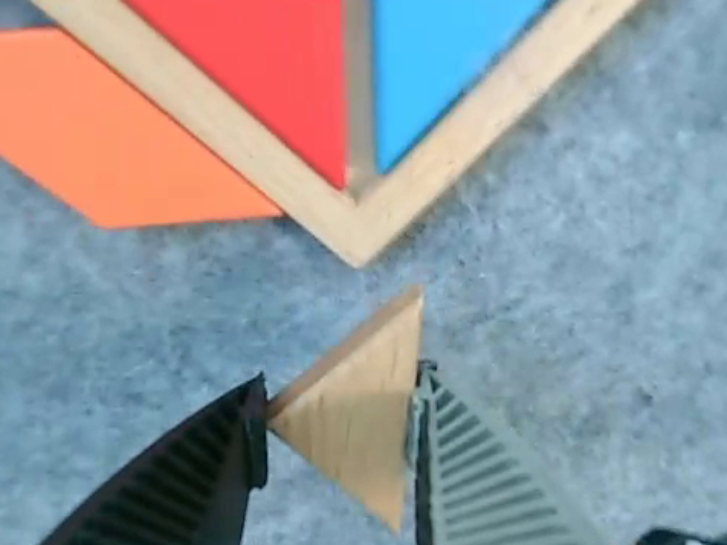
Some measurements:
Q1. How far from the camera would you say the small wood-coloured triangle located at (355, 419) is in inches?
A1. 4.8 in

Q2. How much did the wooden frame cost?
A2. Can't tell from the photo.

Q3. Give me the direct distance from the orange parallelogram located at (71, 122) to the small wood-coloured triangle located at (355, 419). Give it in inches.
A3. 2.8 in

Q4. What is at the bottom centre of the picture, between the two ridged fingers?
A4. It is a triangular block of plain, unpainted wood.

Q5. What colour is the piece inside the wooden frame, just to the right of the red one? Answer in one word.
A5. Blue

